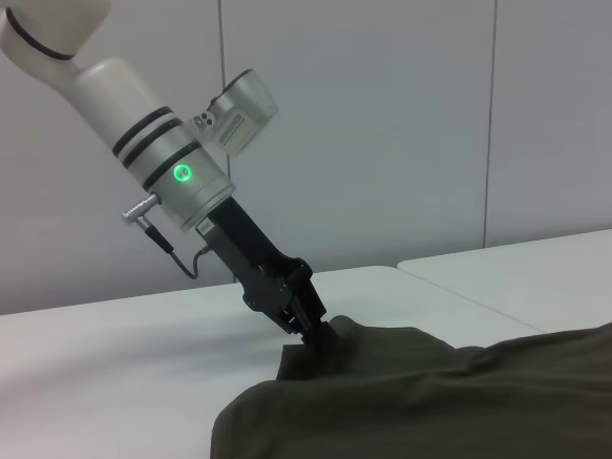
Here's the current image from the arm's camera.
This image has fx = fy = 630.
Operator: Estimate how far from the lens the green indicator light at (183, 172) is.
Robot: The green indicator light at (183, 172) sits about 527 mm away.
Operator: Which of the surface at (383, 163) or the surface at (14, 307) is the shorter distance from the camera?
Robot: the surface at (14, 307)
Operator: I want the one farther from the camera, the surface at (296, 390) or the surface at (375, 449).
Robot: The surface at (296, 390) is the farther one.
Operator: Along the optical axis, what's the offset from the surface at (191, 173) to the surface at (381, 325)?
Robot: The surface at (381, 325) is farther by 133 mm.
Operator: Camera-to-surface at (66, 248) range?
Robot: The camera is 791 mm from the surface at (66, 248).
